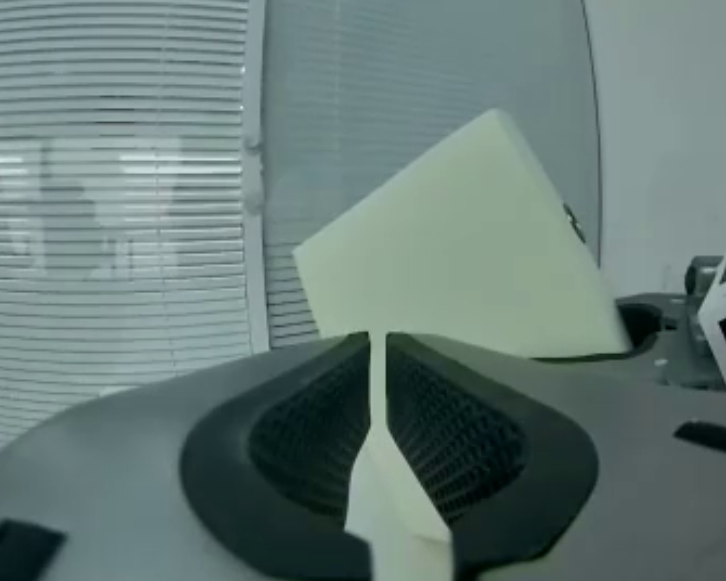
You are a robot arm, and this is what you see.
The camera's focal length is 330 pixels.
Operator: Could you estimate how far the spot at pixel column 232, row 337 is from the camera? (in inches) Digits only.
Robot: 24.3
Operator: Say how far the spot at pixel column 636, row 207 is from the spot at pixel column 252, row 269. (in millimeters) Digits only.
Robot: 1189
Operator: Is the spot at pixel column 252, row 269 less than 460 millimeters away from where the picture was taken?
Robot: No
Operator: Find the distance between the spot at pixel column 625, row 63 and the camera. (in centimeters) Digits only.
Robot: 76.4
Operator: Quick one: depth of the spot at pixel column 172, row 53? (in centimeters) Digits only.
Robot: 42.3
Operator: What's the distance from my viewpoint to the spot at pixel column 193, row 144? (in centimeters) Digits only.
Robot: 49.0
